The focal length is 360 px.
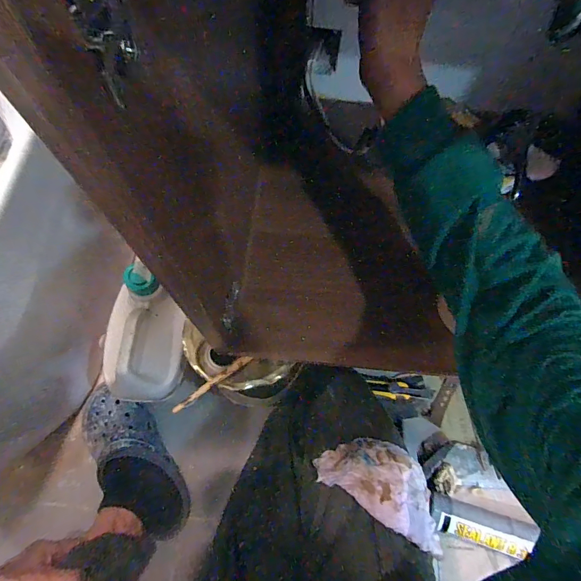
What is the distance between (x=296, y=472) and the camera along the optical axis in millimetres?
510

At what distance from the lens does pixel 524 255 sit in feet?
0.939

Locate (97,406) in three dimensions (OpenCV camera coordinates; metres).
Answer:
(-0.306, 0.183, 0.571)

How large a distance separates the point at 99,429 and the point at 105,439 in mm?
20

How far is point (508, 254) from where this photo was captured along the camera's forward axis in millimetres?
293

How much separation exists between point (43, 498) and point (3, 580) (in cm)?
23.2

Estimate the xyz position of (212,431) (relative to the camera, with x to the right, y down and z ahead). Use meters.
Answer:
(-0.132, 0.239, 0.610)

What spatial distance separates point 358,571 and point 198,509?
25.8 cm

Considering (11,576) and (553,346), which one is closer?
(553,346)

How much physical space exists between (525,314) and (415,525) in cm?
31.3

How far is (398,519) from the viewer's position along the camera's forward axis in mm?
437

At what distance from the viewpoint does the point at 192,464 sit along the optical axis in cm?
58.4

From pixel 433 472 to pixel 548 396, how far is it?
390 millimetres

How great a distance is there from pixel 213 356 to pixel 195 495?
0.900 ft

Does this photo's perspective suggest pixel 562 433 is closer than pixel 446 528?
Yes

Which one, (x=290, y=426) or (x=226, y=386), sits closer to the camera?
(x=226, y=386)

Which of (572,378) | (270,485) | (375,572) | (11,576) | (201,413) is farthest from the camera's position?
(201,413)

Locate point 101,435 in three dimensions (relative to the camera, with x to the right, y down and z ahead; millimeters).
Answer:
(-290, 222, 554)

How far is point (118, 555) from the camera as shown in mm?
431

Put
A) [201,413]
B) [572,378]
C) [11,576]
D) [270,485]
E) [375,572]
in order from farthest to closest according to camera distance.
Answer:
1. [201,413]
2. [270,485]
3. [375,572]
4. [11,576]
5. [572,378]

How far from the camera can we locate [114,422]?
1.832 ft

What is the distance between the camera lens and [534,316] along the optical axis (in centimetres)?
28.1

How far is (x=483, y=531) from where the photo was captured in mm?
532
